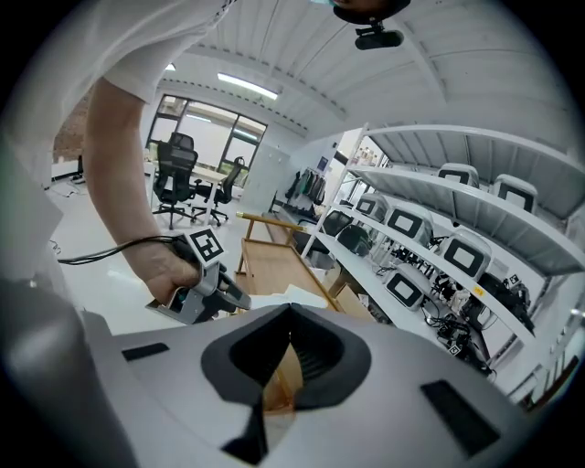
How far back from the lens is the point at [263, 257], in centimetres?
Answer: 59.6 cm.
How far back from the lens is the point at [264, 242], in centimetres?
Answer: 70.7 cm.
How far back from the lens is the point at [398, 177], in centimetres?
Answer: 87.4 cm.
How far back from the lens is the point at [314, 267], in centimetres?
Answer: 219.9 cm.
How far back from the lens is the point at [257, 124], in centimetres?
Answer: 335.1 cm.
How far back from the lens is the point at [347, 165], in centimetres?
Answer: 126.3 cm.
